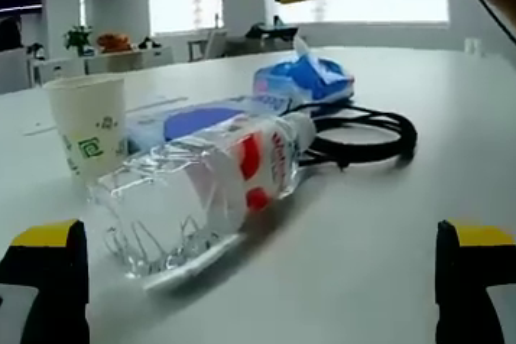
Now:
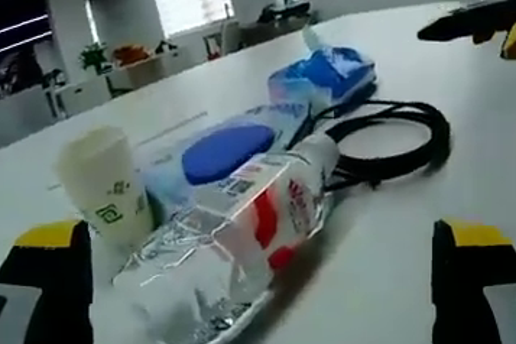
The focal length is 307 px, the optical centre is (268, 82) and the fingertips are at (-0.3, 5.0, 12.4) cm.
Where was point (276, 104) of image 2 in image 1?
[259, 96]
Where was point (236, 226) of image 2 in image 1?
[224, 153]
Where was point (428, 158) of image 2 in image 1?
[396, 152]
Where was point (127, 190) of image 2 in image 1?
[114, 128]
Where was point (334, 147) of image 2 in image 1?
[312, 128]
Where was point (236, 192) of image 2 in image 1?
[225, 131]
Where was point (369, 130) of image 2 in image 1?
[342, 130]
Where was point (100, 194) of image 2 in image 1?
[88, 124]
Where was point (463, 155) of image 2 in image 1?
[430, 161]
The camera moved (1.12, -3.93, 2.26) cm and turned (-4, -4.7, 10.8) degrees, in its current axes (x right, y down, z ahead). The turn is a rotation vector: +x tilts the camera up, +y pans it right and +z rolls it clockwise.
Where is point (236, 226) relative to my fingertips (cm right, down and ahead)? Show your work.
In image 1: (224, 153)
Lens distortion: too large to triangulate
Depth by eye: about 13.2 cm
Right of the camera: about -1.5 cm
Down from the camera: about 6.7 cm
Offset = (right, down, depth) - fingertips = (-1.5, 6.7, 13.2) - (-0.3, 5.0, 12.4) = (-1.2, 1.7, 0.8) cm
If I closed now, would that point be between the fingertips? maybe
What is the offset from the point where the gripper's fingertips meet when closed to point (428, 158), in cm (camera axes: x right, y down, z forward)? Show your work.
In image 1: (396, 152)
Lens distortion: too large to triangulate
Depth by eye: about 20.9 cm
Right of the camera: about 12.4 cm
Down from the camera: about 5.9 cm
Offset = (right, down, depth) - fingertips = (12.4, 5.9, 20.9) - (-0.3, 5.0, 12.4) = (12.7, 0.9, 8.5) cm
If I closed now, would that point be between the fingertips? no
